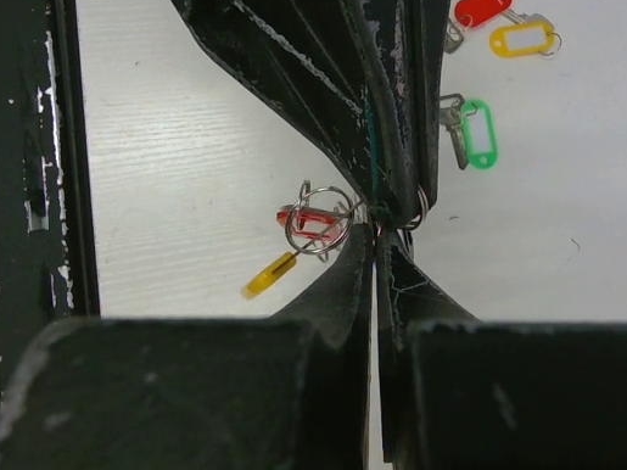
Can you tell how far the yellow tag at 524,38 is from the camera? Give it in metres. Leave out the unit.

0.341

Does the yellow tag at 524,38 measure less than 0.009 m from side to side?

no

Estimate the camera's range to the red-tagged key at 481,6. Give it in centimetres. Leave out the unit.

33.6

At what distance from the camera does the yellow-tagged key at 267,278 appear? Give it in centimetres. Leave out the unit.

29.2

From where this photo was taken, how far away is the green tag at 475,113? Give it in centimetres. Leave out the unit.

32.8

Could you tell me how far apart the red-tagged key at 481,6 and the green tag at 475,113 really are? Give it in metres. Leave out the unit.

0.078

